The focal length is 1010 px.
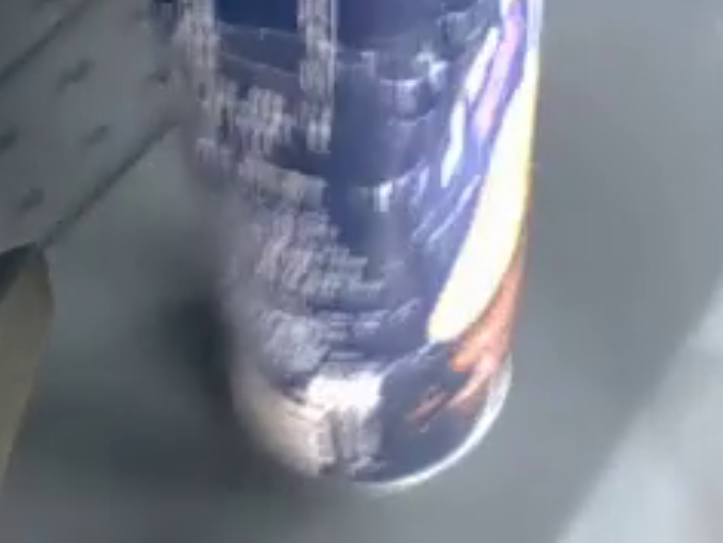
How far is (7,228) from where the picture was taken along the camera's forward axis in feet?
0.816

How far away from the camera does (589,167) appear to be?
273 millimetres

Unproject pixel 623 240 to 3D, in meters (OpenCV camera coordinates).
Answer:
(0.069, -0.008, 0.264)

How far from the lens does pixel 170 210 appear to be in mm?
283

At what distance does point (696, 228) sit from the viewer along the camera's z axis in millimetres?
265

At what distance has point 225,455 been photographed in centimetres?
25.2

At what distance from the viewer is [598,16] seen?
0.975ft

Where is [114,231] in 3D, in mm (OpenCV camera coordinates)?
(-68, -11, 278)

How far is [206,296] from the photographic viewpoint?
273mm

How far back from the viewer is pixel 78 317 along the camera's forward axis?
26.5cm

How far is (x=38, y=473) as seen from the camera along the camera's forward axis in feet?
0.810
